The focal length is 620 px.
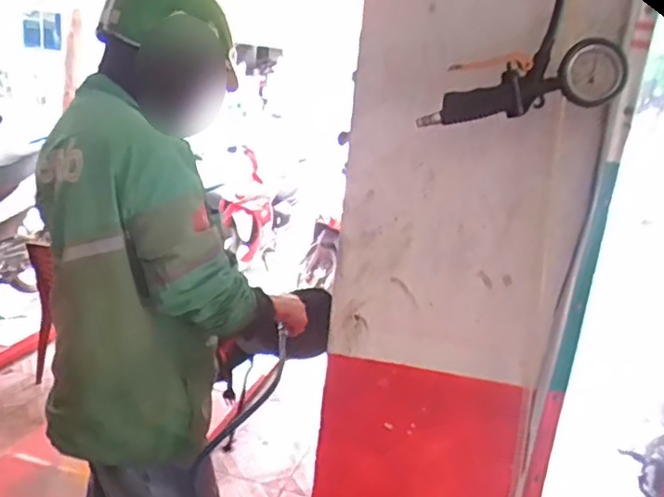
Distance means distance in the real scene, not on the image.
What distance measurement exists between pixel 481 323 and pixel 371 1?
0.45 m

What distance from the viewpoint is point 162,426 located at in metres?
1.09

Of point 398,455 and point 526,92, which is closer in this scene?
point 526,92

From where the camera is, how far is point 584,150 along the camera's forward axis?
0.77 metres

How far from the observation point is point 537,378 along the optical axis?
33.80 inches

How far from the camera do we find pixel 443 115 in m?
0.73

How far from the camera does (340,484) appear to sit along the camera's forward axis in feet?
3.21

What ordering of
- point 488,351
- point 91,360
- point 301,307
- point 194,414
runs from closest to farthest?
point 488,351 < point 91,360 < point 194,414 < point 301,307

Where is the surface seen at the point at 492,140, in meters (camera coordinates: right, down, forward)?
(0.207, -0.139, 0.802)

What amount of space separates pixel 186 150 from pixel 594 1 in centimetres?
60.9

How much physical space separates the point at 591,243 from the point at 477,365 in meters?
0.24

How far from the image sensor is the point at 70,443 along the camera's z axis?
109.3cm

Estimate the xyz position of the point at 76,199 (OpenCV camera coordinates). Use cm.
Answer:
(-39.8, -7.6, 97.0)

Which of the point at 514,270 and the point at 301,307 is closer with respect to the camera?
the point at 514,270

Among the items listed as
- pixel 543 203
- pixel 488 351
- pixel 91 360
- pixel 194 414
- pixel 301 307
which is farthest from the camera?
pixel 301 307

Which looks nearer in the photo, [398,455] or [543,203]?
[543,203]

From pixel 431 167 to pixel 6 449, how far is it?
6.916ft

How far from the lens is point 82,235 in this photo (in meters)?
0.96

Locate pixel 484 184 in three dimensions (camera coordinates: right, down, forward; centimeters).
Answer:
(19.9, -8.3, 81.4)

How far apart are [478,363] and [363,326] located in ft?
0.57

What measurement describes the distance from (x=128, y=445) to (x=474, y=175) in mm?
739

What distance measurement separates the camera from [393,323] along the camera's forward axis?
0.89 meters

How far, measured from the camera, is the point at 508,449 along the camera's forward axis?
89.6 centimetres
